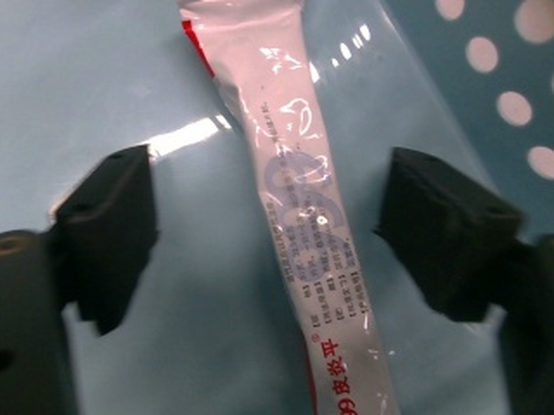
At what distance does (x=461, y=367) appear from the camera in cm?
11.4

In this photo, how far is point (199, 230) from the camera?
107mm

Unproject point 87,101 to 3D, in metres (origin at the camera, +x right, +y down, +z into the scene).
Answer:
(-0.055, -0.031, 0.105)

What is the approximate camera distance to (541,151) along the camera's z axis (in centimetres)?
9.3

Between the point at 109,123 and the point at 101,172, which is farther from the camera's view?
the point at 109,123

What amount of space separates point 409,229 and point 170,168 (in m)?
0.066

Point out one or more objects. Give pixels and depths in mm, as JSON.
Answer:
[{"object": "long sachet", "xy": [302, 217], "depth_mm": 91}]

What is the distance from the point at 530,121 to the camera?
91 mm

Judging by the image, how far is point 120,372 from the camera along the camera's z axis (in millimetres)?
106

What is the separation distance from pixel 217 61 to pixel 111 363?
0.296ft

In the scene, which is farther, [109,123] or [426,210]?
[109,123]

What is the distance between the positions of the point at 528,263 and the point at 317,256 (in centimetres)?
4.1

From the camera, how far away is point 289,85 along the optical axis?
0.308ft

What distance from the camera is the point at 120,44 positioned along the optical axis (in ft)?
0.346

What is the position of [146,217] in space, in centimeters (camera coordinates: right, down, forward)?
(-3.2, 0.2, 8.9)

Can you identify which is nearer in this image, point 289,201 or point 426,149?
point 289,201

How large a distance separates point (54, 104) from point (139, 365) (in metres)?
0.081

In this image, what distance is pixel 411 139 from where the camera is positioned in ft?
0.369
